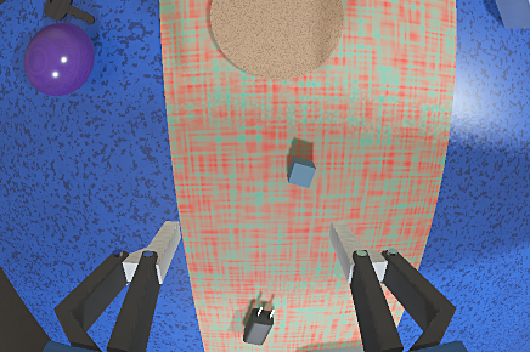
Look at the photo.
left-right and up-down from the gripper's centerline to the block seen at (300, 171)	right by 34 mm, then up by 10 mm
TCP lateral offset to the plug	right by 5 mm
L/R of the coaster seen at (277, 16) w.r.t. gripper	right
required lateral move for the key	left
